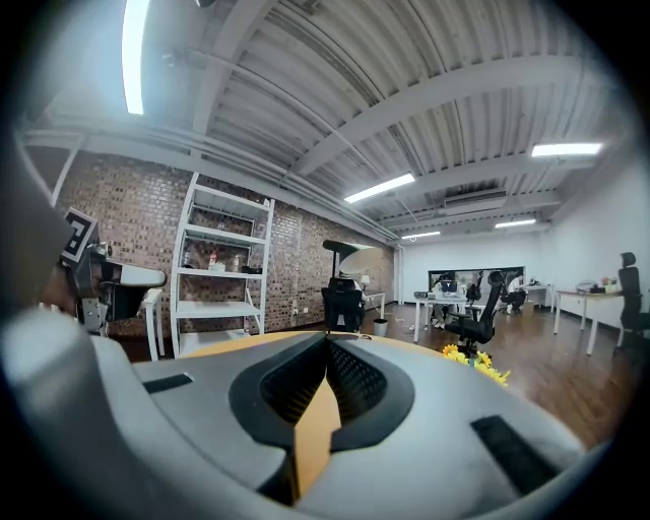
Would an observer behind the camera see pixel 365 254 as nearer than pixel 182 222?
Yes

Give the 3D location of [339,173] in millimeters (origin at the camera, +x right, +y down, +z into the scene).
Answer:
(289, -1637, 2672)

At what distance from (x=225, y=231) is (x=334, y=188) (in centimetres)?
235.2

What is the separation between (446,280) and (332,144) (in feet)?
10.247

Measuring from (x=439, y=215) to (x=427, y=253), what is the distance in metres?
1.977

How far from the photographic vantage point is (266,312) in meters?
2.320

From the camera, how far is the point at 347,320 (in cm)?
192.7

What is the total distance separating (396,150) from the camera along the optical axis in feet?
6.393

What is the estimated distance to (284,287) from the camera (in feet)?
8.538

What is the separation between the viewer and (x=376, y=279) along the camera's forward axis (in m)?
4.941

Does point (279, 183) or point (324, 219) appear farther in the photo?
point (324, 219)

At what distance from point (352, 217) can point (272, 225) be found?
84.87 inches

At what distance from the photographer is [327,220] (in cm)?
347.2

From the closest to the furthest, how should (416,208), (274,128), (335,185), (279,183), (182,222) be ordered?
1. (182,222)
2. (274,128)
3. (279,183)
4. (335,185)
5. (416,208)

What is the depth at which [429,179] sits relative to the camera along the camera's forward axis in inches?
91.75

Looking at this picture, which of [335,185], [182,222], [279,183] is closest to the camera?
[182,222]

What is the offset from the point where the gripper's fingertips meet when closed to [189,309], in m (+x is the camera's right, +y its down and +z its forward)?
(-1.372, 0.453, 1.128)

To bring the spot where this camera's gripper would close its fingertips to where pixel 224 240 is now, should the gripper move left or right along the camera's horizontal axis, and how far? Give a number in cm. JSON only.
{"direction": "left", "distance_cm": 129.6}

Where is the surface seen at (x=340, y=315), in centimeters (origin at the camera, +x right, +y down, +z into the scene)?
(21.3, 72.5, 193.4)

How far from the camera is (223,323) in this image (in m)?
1.850

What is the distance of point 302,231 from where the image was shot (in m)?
2.950

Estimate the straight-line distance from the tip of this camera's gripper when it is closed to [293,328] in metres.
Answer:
2.857

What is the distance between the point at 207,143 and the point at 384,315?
5.145m

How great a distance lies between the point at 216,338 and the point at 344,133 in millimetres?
2996

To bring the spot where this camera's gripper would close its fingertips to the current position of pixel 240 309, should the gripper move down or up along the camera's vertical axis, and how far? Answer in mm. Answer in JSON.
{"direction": "down", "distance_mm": 525}

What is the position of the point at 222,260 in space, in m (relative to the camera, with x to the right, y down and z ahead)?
(-1.419, 0.010, 1.927)
